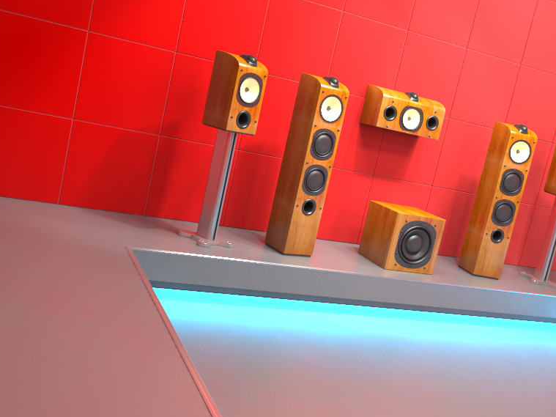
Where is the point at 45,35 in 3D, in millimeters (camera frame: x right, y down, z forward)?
(-1266, -943, 3559)

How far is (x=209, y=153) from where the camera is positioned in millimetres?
4033

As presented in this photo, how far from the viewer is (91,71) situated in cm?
368

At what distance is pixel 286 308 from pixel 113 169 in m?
1.30

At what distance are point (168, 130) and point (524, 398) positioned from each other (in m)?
2.43

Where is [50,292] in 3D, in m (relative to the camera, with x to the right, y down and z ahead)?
(-0.82, 0.30, 2.37)

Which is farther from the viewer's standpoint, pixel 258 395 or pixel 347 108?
pixel 347 108

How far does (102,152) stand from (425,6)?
2.32 m

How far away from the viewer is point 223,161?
355 centimetres

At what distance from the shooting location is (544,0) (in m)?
4.67

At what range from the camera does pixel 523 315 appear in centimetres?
448

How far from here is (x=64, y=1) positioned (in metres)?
3.55

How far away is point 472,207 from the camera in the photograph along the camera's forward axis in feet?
15.9

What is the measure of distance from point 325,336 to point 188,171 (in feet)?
4.53

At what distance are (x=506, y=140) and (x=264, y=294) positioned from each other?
1.90 m

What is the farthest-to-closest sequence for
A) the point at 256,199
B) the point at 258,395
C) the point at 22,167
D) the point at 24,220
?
the point at 256,199
the point at 22,167
the point at 24,220
the point at 258,395

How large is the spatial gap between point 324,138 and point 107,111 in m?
1.26

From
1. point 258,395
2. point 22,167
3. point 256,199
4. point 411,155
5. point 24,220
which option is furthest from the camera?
point 411,155

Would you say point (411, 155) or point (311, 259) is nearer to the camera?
point (311, 259)

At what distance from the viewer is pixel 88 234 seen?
3.28 m

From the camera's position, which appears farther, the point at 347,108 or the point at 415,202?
the point at 415,202

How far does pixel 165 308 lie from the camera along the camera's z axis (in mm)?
3206

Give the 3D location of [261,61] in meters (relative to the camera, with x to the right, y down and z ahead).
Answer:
(-0.10, -0.91, 4.02)
